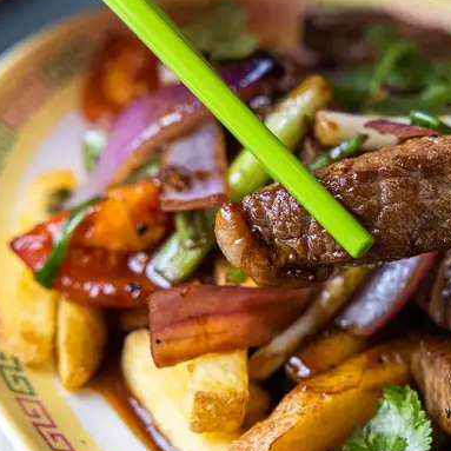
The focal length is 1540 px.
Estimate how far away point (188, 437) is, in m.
0.33
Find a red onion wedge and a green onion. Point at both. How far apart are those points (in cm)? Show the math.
Red onion wedge: at (167, 120), depth ≈ 36.6 cm
Green onion: at (240, 184), depth ≈ 34.8 cm
Offset in the image plane ≈ 2.5 cm
Depth offset = 36.6 − 34.8 = 1.8 cm
Distance = √(offset in the image plane² + depth offset²) = √(2.5² + 1.8²) = 3.1 cm
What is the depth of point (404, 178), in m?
0.30
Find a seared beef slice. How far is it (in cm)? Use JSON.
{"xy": [383, 203], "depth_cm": 29.4}
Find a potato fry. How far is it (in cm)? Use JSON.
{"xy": [192, 444], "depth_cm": 32.6}
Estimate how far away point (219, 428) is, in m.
0.32
